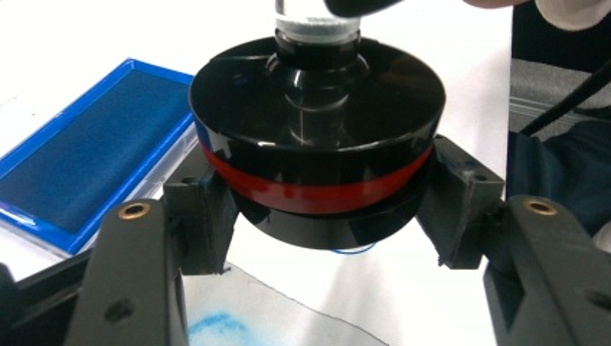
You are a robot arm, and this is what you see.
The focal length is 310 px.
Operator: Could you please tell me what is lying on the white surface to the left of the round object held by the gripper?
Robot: A rectangular ink pad
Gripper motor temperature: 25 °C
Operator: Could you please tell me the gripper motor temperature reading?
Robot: The gripper motor temperature is 25 °C.
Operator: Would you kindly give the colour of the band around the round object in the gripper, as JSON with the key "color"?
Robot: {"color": "red"}
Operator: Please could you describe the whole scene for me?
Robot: A dark gripper is holding a round black object with a red band, which looks like a stamp, above a white surface. A blue ink pad lies to the left, and a piece of paper with a light blue smudge is visible below. Part of a person's hand can be seen at the top right.
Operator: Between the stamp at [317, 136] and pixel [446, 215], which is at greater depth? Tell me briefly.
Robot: Looks like pixel [446, 215].
